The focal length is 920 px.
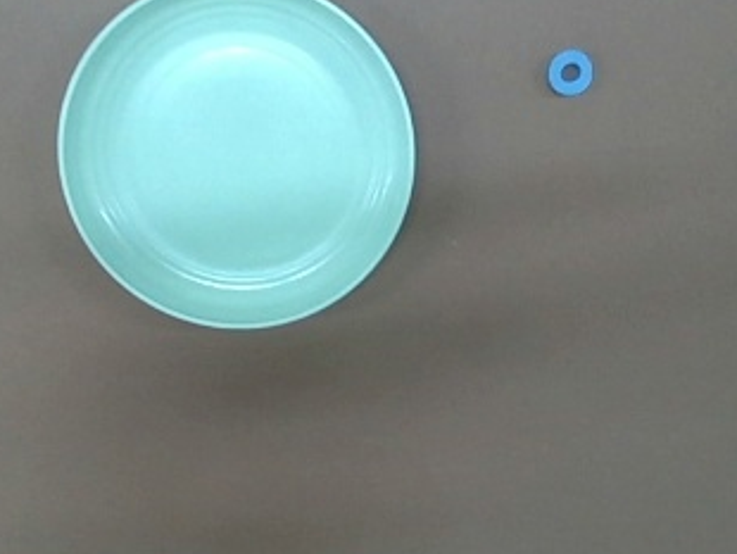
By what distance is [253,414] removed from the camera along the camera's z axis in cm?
57.1

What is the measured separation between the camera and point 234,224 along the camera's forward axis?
0.535m

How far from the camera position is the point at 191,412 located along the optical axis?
0.569m

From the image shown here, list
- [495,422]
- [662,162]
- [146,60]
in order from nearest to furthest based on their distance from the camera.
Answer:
[146,60], [662,162], [495,422]

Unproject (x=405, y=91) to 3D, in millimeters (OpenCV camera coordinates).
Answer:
(20, -106, 525)

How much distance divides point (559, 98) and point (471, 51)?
5.7cm

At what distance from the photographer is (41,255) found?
1.762 feet

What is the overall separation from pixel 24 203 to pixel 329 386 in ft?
0.700

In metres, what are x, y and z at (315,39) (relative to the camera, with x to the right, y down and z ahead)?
(-0.030, -0.133, 0.508)

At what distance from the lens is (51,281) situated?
0.541 metres

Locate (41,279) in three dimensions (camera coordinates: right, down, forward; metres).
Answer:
(-0.197, 0.001, 0.541)

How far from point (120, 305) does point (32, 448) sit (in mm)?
112

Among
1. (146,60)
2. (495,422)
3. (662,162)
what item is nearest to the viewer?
(146,60)

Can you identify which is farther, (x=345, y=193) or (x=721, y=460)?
(x=721, y=460)

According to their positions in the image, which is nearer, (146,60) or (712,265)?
(146,60)

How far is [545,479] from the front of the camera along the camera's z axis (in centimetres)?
59.4

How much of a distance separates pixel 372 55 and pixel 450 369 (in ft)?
0.642

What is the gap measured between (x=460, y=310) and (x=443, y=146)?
10.0 cm

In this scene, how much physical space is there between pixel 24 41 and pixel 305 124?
16.6 centimetres

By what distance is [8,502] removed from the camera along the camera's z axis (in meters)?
0.579

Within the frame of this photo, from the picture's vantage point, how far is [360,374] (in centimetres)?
56.9

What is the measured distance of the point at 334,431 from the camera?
578 mm

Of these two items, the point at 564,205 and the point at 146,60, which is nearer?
the point at 146,60
